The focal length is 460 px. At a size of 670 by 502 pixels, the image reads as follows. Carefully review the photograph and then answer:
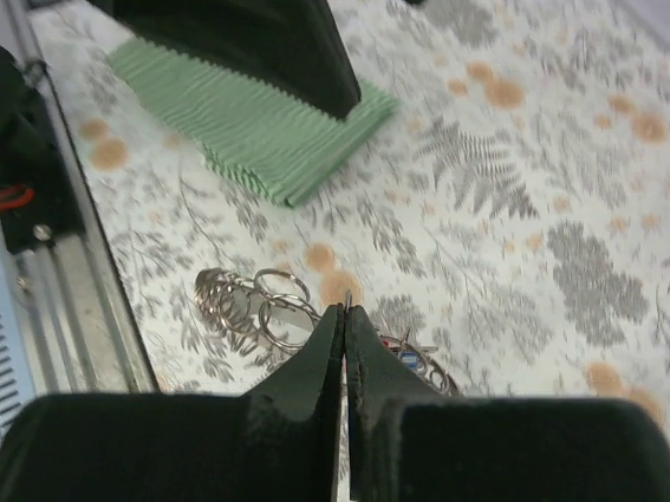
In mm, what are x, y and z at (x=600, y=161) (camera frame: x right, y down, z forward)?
(297, -100, 505)

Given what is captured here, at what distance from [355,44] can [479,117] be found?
0.18m

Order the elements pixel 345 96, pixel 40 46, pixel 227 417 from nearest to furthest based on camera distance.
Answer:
pixel 227 417 < pixel 345 96 < pixel 40 46

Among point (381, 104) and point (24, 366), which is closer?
point (24, 366)

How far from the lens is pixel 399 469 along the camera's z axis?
33 mm

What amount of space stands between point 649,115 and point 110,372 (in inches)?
25.26

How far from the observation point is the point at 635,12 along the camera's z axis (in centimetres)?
60.5

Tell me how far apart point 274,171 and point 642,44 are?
1.658ft

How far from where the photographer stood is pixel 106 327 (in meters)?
0.42

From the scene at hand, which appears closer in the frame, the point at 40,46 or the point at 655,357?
the point at 655,357

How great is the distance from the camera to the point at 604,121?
52.8 centimetres

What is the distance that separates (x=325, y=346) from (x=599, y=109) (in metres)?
0.57

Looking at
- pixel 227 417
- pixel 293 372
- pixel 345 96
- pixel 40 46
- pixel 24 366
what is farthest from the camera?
pixel 40 46

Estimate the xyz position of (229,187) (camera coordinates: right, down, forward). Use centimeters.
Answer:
(-10.9, -6.6, 48.5)

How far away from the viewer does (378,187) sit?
48.7 centimetres

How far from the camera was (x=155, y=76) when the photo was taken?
51.7 cm

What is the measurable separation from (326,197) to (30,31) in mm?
433

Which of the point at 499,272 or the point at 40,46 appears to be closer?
the point at 499,272

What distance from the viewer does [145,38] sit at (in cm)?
14.8

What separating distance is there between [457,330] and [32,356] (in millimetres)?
382

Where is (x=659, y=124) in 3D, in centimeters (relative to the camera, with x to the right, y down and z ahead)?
(38.2, -14.9, 52.7)

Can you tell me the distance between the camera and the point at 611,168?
500mm

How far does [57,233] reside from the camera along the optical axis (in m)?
0.46
